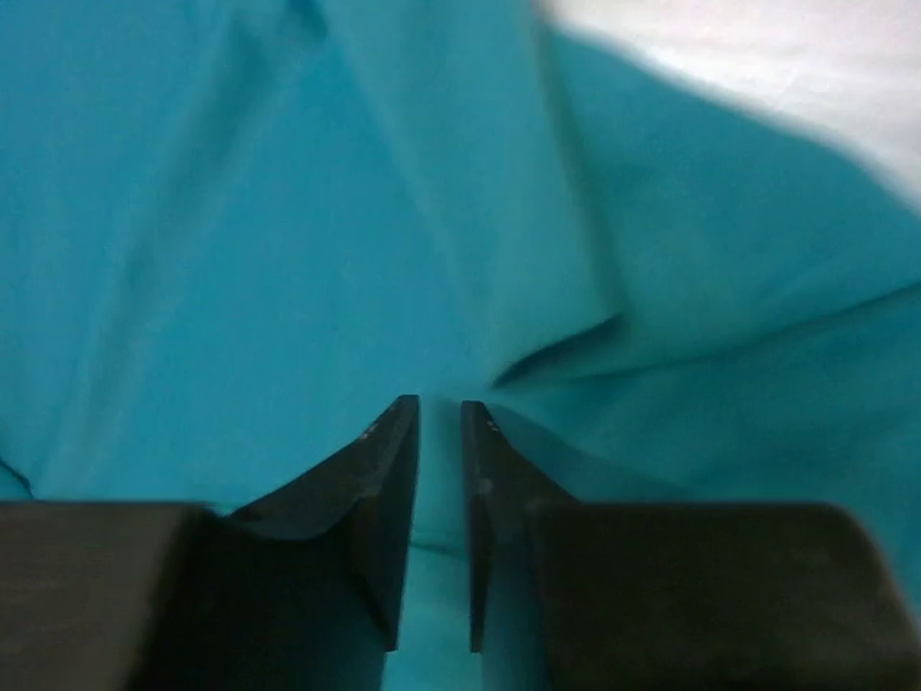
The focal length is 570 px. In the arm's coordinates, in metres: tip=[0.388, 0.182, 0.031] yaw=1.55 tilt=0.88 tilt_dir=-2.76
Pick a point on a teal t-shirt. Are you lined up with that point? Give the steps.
Teal t-shirt: pixel (216, 216)
Spot straight below the gripper: (437, 416)
Offset right in the image ~ -0.093 m
Offset up in the image ~ 0.059 m
Image right, in the arm's axes = (cos(yaw), sin(yaw)) = (cos(1.55), sin(1.55)) = (0.021, 1.000)
Image up, in the arm's axes = (-sin(yaw), cos(yaw)) = (-1.000, 0.021)
Move = offset right * image right + offset up * image up = -0.093 * (0.021, 1.000) + 0.059 * (-1.000, 0.021) = (-0.061, -0.092) m
New position = tip + move = (0.388, 0.182) + (-0.061, -0.092) = (0.327, 0.090) m
Distance to move = sqrt((-0.061)**2 + (-0.092)**2) = 0.110 m
Lined up (within 0.02 m)? 0.110 >= 0.02, so no
